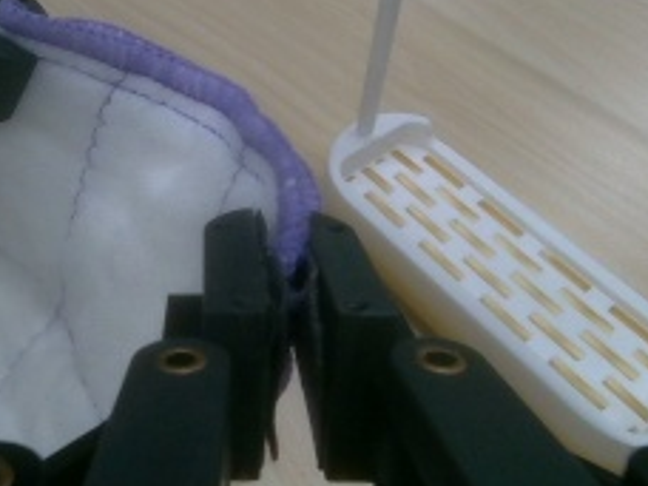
<question>In terms of distance to the camera, which is greater: the surface at 325,316 or the surface at 288,427?</question>
<answer>surface at 288,427</answer>
<question>Tell me how far it is between the surface at 606,115 and the surface at 558,24. Measure in metres. Roughly is fine. Number only.</question>
<answer>0.08</answer>
<question>How far away from the viewer does the surface at 567,342 sit (metres)? Roughly is fine. Number only.</question>
<answer>0.24</answer>
<question>depth from camera for the surface at 558,24
Measure in metres. Roughly is fine. Number only.</question>
<answer>0.38</answer>
<question>How far away does the surface at 169,189 sit from the point where this was shot (metres)? Roughly is fine. Number only.</question>
<answer>0.12</answer>
